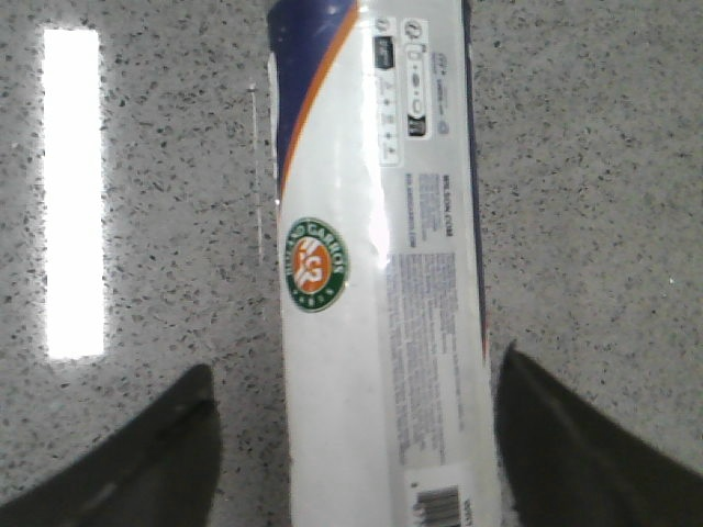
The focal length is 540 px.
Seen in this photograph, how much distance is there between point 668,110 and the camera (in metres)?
0.289

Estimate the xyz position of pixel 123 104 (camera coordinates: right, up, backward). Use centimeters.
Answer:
(-8.8, 5.7, -21.3)

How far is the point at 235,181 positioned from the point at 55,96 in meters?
0.073

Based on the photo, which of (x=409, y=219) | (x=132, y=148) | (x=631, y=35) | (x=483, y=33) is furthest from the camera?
(x=631, y=35)

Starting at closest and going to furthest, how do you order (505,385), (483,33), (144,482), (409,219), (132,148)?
(144,482) < (505,385) < (409,219) < (132,148) < (483,33)

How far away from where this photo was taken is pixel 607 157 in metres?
0.277

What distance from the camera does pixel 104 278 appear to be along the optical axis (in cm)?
20.9

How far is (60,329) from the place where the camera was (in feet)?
0.669

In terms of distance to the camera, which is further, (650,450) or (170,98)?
(170,98)

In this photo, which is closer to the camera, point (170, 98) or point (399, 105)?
point (399, 105)

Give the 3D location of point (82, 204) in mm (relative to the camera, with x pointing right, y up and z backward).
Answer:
(-101, 18, -208)

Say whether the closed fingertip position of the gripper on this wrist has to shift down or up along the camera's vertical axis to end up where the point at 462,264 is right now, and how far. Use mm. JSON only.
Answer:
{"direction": "up", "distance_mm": 28}

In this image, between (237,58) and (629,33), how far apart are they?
20.3 cm

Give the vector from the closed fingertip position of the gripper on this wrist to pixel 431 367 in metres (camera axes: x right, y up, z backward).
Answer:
(0.020, 0.000, -0.032)

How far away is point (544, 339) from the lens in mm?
261

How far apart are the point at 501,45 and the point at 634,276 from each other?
0.439 feet

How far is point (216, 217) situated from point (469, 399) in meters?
0.124

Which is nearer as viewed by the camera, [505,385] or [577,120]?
[505,385]

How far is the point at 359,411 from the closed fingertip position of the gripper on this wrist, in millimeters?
32

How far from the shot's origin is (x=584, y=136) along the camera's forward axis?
273 millimetres

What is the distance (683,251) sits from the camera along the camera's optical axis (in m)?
0.287

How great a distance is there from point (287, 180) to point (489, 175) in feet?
0.432

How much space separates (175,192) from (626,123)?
226 millimetres

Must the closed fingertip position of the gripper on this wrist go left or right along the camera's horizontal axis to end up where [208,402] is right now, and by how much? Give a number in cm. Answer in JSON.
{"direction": "left", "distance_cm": 2.9}

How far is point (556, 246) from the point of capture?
266mm

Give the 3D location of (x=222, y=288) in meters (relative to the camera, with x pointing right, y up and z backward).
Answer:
(-0.051, -0.015, -0.220)

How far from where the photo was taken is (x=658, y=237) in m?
0.283
